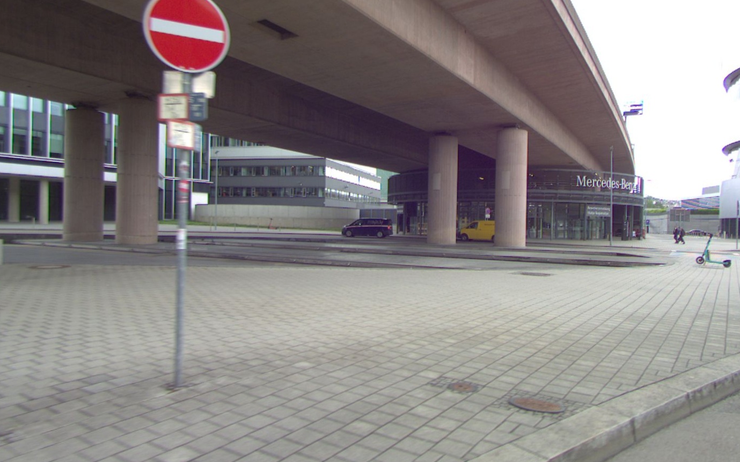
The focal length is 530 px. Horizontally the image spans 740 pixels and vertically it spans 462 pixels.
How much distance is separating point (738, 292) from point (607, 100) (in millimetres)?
31945

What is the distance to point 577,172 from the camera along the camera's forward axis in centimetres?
6579

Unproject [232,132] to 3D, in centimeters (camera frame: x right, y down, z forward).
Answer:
(-1019, -705, 3954)

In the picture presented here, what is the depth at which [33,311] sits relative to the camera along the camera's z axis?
637 centimetres

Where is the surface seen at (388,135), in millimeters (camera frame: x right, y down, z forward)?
(1730, -8552, 49191)

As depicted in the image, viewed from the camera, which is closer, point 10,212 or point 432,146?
point 432,146

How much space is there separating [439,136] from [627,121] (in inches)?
1043

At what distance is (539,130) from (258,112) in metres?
19.3

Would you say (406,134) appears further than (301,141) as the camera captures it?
Yes

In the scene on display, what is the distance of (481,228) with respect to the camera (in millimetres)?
48405

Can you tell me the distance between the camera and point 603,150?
63334mm

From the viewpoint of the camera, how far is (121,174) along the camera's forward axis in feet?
89.1

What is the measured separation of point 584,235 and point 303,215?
109ft

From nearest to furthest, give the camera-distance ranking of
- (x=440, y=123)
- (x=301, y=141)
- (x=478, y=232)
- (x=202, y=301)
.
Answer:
(x=202, y=301) < (x=440, y=123) < (x=301, y=141) < (x=478, y=232)

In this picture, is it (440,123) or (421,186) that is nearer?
(440,123)

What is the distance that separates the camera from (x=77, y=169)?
2961 centimetres

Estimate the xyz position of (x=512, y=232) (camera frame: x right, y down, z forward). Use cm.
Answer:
(899, 10, 3341)

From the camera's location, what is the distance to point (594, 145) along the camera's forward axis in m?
59.0

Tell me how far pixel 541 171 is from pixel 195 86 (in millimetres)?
63861

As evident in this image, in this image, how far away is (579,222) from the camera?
59107 mm

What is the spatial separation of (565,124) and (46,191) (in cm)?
5612

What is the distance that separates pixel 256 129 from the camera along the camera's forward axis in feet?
127

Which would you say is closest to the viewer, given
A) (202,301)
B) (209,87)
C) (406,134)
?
(209,87)
